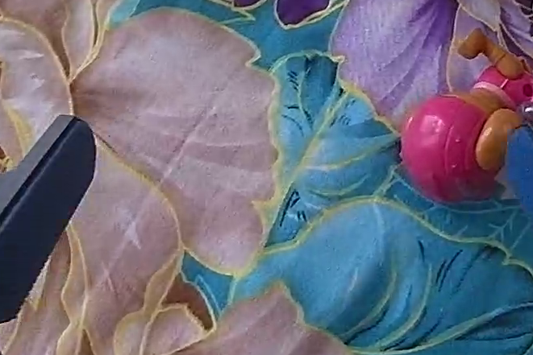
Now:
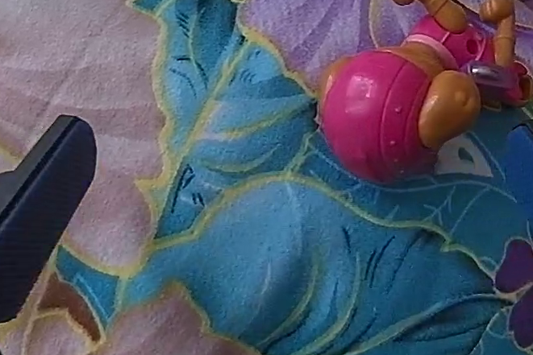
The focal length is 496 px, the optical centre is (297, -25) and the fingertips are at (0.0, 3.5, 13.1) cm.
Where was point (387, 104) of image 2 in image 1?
[449, 136]
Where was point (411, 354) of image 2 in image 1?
[471, 351]
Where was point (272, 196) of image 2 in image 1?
[362, 215]
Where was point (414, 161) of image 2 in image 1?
[475, 185]
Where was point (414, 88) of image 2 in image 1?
[472, 122]
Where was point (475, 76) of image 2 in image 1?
[527, 114]
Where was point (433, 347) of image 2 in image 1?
[490, 346]
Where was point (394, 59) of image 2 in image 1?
[457, 101]
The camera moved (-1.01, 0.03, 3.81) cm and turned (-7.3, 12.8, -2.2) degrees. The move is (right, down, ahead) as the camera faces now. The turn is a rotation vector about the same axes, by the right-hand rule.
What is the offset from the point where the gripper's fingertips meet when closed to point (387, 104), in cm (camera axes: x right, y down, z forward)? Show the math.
In image 1: (449, 136)
Lens distortion: too large to triangulate
Estimated depth ~ 11.9 cm
Right of the camera = (x - centre x) * depth / focal length = (387 - 297) * 11.9 / 496 = 2.2 cm
Down from the camera = (y - centre y) * depth / focal length = (104 - (-25)) * 11.9 / 496 = 3.1 cm
From the fingertips = (right, down, depth) - fingertips = (2.2, 3.1, 11.9) - (0.0, 3.5, 13.1) = (2.2, -0.4, -1.2) cm
If I closed now, would that point be between the fingertips? maybe
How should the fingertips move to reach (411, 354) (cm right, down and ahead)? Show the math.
In image 1: (471, 351)
Lens distortion: too large to triangulate
Estimated depth ~ 11.3 cm
Right of the camera ~ 3.4 cm
Down from the camera ~ 11.3 cm
From the fingertips = (right, down, depth) - fingertips = (3.4, 11.3, 11.3) - (0.0, 3.5, 13.1) = (3.4, 7.8, -1.8) cm
If I closed now, would that point be between the fingertips? no
